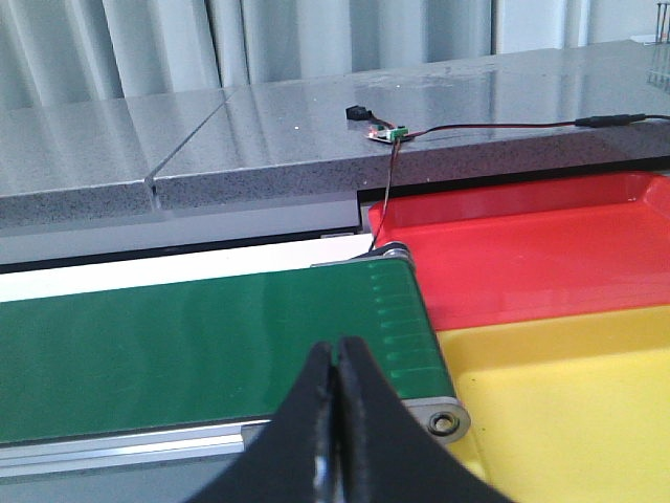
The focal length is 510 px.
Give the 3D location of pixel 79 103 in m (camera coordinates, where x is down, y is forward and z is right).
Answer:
(-0.292, 1.118, -0.543)

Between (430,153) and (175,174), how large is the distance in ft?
0.915

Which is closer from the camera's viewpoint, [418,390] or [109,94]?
[418,390]

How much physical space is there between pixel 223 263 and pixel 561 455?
1.276 feet

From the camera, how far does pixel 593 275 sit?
1.543ft

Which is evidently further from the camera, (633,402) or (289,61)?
(289,61)

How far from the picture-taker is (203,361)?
30.9 cm

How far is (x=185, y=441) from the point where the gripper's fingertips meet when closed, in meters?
0.183

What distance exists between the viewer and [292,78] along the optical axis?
1.200 m

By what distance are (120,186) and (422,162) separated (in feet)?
1.071

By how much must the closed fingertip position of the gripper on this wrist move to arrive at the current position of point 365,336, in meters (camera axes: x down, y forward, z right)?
(0.027, 0.194, 0.018)

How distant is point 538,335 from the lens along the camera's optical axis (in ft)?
1.202

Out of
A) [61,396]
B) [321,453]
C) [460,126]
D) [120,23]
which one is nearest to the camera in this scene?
[321,453]

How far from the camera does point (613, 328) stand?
365 millimetres

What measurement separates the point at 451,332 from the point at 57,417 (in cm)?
25.1

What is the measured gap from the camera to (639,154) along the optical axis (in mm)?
556

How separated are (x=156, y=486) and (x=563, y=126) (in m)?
0.510

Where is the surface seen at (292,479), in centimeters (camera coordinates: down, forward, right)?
(3.0, 6.5, -0.5)

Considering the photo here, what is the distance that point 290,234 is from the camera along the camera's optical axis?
0.615m

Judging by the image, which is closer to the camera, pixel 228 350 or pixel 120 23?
pixel 228 350

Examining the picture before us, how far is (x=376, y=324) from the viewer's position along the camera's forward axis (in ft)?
1.053

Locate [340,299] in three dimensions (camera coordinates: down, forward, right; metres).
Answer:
(0.041, 0.351, 0.006)

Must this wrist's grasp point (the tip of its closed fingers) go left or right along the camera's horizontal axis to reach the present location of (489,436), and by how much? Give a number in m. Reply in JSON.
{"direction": "right", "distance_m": 0.094}

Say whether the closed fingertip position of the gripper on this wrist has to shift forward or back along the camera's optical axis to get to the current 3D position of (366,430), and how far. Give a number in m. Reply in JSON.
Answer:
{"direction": "back", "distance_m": 0.040}

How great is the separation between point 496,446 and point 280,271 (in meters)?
0.189

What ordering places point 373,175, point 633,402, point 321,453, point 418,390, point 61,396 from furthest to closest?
point 373,175 → point 633,402 → point 61,396 → point 418,390 → point 321,453

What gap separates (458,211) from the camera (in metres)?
0.590
